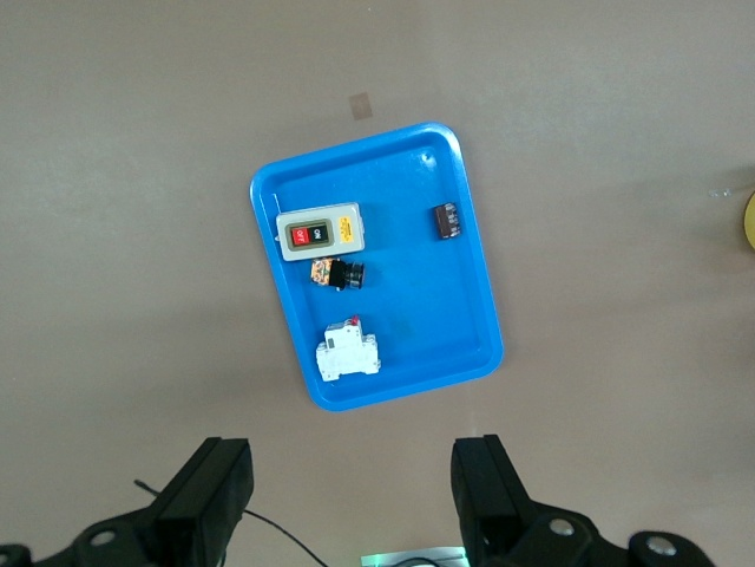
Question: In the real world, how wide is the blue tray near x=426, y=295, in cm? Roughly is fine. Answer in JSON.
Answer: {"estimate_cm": 26}

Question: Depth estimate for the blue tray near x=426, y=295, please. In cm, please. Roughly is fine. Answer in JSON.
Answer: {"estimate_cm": 61}

